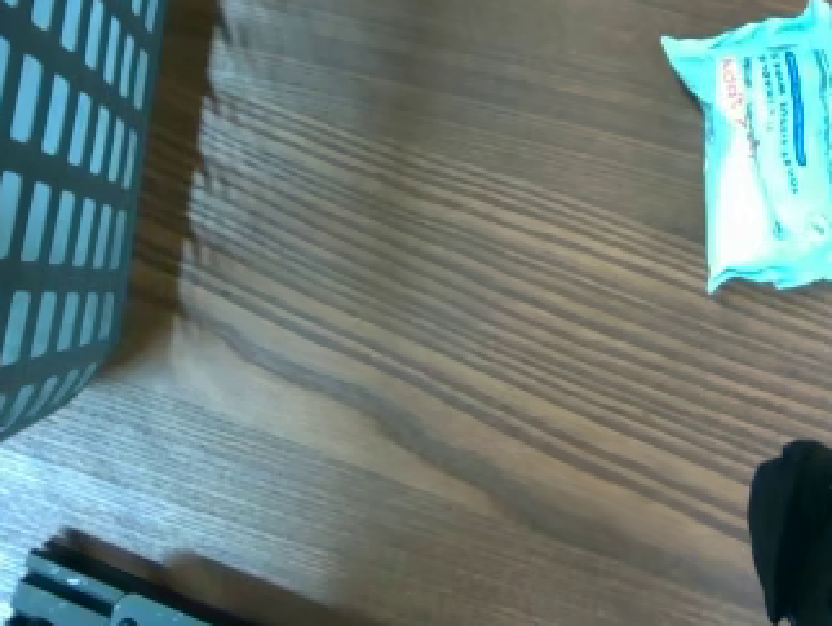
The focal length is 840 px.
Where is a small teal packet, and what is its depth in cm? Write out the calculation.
Pixel: (797, 236)
Endpoints: (742, 28), (801, 282)
Size in pixels = sqrt((801 - 742)^2 + (282 - 28)^2) = 261 px
Actual size ≈ 11.4 cm
Distance from the camera = focal length * actual size / size in pixels = 840 * 11.4 / 261 = 36.7 cm
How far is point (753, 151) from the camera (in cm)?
35.8
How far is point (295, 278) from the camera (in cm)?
41.1
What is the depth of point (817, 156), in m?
0.36
